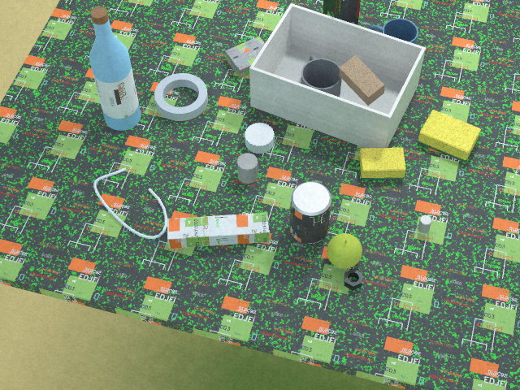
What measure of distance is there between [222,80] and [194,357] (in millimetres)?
814

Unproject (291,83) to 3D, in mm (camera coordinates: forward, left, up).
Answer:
(1723, -62, 220)

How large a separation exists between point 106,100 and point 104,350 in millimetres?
859

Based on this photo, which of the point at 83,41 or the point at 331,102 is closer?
the point at 331,102

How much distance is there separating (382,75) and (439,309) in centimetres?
56.0

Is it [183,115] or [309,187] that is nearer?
[309,187]

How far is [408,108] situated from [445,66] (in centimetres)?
14.9

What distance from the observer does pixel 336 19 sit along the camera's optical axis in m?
1.817

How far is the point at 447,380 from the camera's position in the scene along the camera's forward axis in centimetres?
150.4

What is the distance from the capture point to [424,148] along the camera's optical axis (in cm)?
177.9

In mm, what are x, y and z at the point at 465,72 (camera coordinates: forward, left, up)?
(1889, -445, 264)

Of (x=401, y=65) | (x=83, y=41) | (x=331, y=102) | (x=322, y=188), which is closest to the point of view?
(x=322, y=188)

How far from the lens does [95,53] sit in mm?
1648

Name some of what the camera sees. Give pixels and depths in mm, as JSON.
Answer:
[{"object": "bottle", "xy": [113, 75], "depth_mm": 1672}, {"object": "box", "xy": [218, 230], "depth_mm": 1636}]

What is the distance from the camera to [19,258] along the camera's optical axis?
1.648 m

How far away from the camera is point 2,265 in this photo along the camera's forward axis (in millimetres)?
1641

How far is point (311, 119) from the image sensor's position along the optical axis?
5.863 feet

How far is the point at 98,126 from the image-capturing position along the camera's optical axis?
5.973ft
